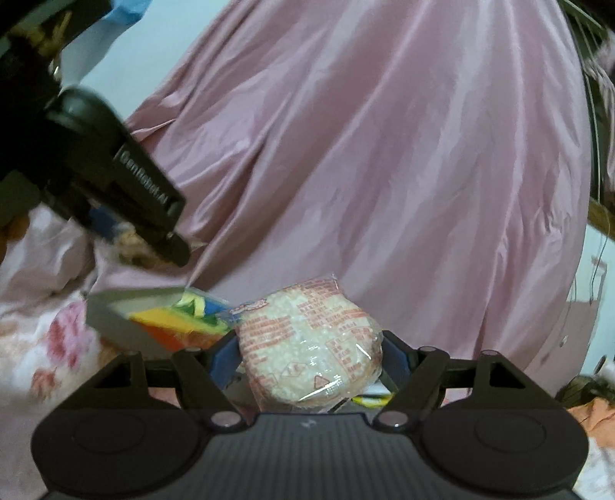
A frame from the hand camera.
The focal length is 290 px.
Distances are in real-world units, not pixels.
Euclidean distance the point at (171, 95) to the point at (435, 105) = 53.0 centimetres
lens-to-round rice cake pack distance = 12.4 centimetres
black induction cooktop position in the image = not in view
